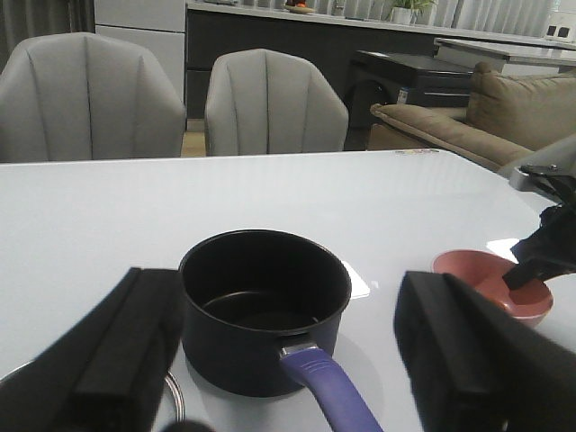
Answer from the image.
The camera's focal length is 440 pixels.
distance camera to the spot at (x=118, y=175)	807 millimetres
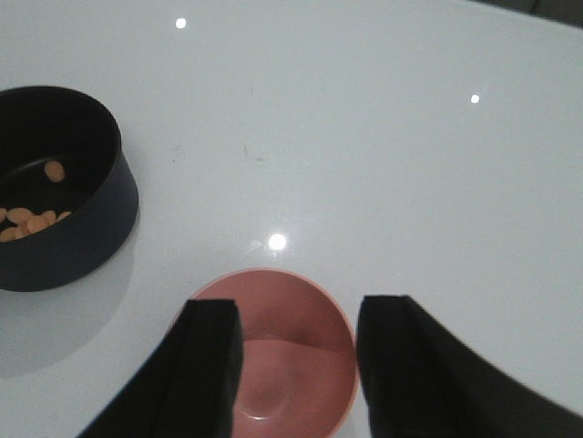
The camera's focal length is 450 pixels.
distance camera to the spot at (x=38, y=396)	342 millimetres
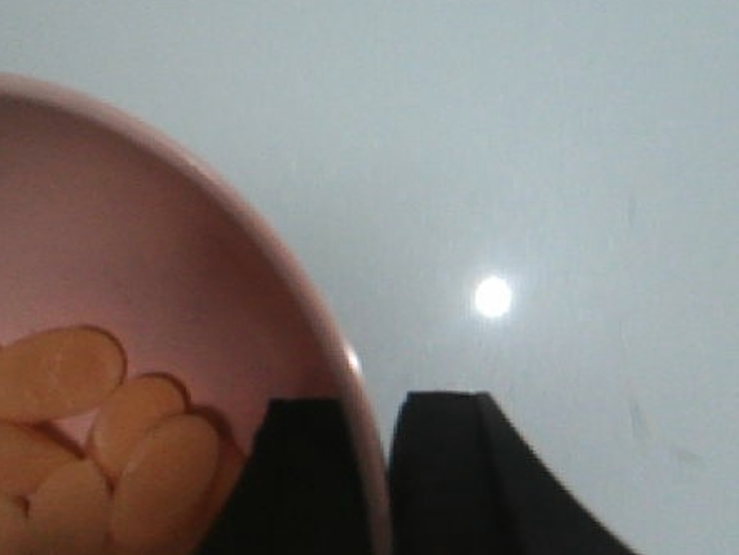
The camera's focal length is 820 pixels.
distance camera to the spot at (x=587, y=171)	371 millimetres
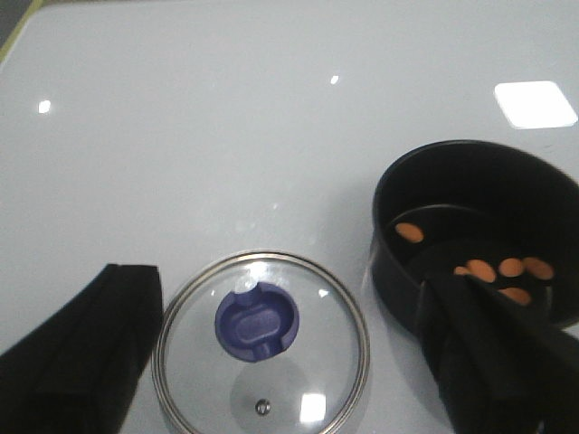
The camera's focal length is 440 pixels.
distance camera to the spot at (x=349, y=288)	394 millimetres
